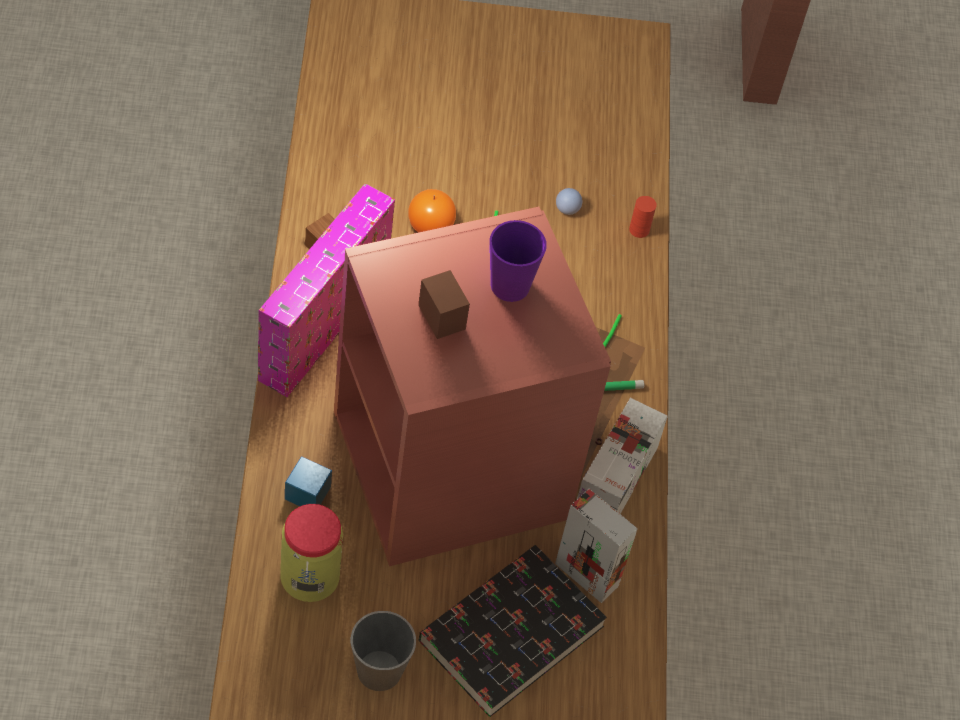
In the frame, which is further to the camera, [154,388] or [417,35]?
[154,388]

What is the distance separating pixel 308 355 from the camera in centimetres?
307.4

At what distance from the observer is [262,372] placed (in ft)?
10.065

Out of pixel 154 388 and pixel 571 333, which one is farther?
pixel 154 388

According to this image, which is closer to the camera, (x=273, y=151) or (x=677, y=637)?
(x=677, y=637)

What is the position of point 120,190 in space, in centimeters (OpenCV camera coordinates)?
(-71.9, -33.9, 411.6)

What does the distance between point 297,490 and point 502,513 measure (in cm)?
29.6

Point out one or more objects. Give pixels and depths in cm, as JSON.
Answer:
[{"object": "jar", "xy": [311, 553], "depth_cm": 278.0}, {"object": "block", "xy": [443, 304], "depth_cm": 263.7}]

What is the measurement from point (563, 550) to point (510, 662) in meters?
0.185

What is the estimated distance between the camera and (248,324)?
156.11 inches

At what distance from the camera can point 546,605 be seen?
2897 millimetres

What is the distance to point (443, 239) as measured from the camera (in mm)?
2768

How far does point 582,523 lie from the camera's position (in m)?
2.836

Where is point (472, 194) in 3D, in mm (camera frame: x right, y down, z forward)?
(-12, -268, 3334)

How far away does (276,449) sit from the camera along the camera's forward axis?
3.031m

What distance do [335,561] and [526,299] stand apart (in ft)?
1.487

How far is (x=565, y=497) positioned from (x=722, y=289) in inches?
50.22

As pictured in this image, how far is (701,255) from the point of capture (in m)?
4.166
